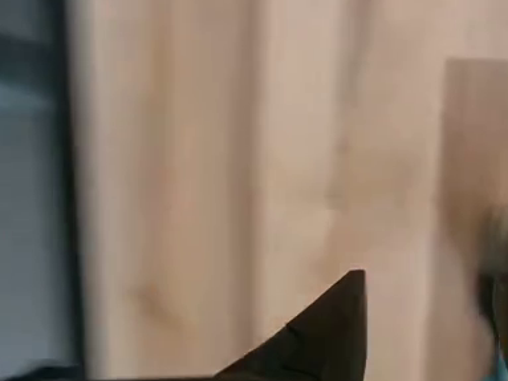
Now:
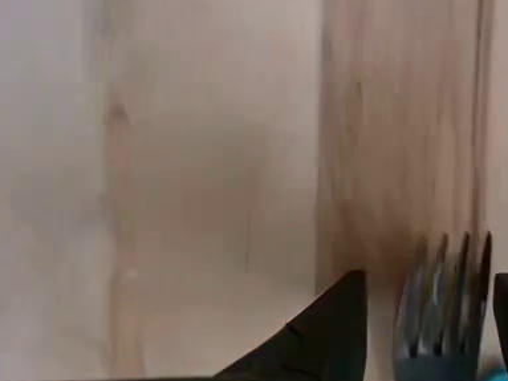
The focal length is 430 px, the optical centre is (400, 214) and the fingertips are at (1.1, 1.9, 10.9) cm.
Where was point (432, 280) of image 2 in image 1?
[495, 233]
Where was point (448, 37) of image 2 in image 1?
[506, 108]
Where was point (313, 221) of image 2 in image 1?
[434, 197]
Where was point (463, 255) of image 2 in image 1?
out of view
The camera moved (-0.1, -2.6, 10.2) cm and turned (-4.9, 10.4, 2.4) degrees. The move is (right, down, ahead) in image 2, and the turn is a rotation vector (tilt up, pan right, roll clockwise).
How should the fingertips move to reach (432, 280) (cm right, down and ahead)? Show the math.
Same point in image 1: (495, 233)
Lens distortion: small
Without the rotation = (495, 233) rotated by (4.9, -10.4, -2.4) degrees = (415, 194)
Parallax in y = 194 - 280 = -86 px
Pixels from centre = 194 - 214 = -20 px
Depth = (focal length × move down - pixels from centre × move ahead) / parallax = (430 × (-2.6) - (-20) × 10.2) / (-86) = (-1118 - (-204)) / (-86) = -914 / (-86) = 10.6 cm
Right of the camera = (x - centre x) × depth / focal length = (432 - 400) × 10.6 / 430 = 0.8 cm
Down from the camera = (y - centre y) × depth / focal length = (280 - 214) × 10.6 / 430 = 1.6 cm
Offset = (right, down, depth) - fingertips = (0.8, 1.6, 10.6) - (1.1, 1.9, 10.9) = (-0.3, -0.3, -0.3) cm
Would closing now pinch that exact spot? yes
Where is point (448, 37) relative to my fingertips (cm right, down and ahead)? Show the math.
Same point in image 1: (506, 108)
Lens distortion: small
Without the rotation = (506, 108) rotated by (4.9, -10.4, -2.4) degrees = (422, 69)
Parallax in y = 69 - 37 = 32 px
Pixels from centre = 69 - 214 = -145 px
Depth = (focal length × move down - pixels from centre × move ahead) / parallax = (430 × (-2.6) - (-145) × 10.2) / 32 = (-1118 - (-1479)) / 32 = 361 / 32 = 11.3 cm
Right of the camera = (x - centre x) × depth / focal length = (448 - 400) × 11.3 / 430 = 1.3 cm
Down from the camera = (y - centre y) × depth / focal length = (37 - 214) × 11.3 / 430 = -4.7 cm
Offset = (right, down, depth) - fingertips = (1.3, -4.7, 11.3) - (1.1, 1.9, 10.9) = (0.2, -6.6, 0.4) cm
Would closing now pinch that exact spot? no
